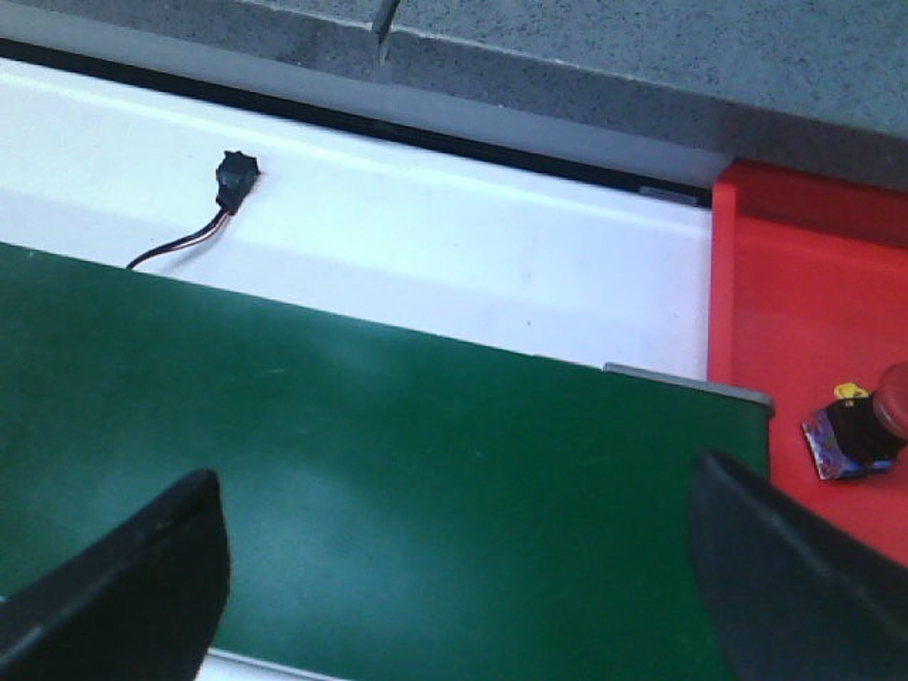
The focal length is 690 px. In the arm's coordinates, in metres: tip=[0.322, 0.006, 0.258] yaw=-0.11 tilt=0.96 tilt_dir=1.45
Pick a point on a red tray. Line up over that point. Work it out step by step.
Red tray: at (809, 304)
Where the gripper would land: (460, 673)
Error right in the picture ~ 0.218 m
Error up in the picture ~ 0.205 m
Picture right, in the arm's axes = (cos(yaw), sin(yaw)) = (cos(-0.11), sin(-0.11)) = (0.994, -0.110)
Picture up, in the arm's axes = (-sin(yaw), cos(yaw)) = (0.110, 0.994)
Move = error right * picture right + error up * picture up = 0.218 * (0.994, -0.110) + 0.205 * (0.110, 0.994) = (0.239, 0.180) m
Target = tip + move = (0.322, 0.006) + (0.239, 0.180) = (0.561, 0.186) m
Distance to move = sqrt(0.239**2 + 0.180**2) = 0.299 m
Lined up before the move (within 0.02 m)? 0.299 >= 0.02, so no
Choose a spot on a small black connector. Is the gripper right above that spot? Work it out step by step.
Small black connector: at (237, 170)
Where the gripper would land: (460, 673)
Error right in the picture ~ -0.130 m
Error up in the picture ~ 0.291 m
Picture right, in the arm's axes = (cos(yaw), sin(yaw)) = (cos(-0.11), sin(-0.11)) = (0.994, -0.110)
Picture up, in the arm's axes = (-sin(yaw), cos(yaw)) = (0.110, 0.994)
Move = error right * picture right + error up * picture up = -0.130 * (0.994, -0.110) + 0.291 * (0.110, 0.994) = (-0.097, 0.304) m
Target = tip + move = (0.322, 0.006) + (-0.097, 0.304) = (0.225, 0.310) m
Distance to move = sqrt((-0.097)**2 + 0.304**2) = 0.319 m
Lined up (within 0.02 m)? 0.319 >= 0.02, so no
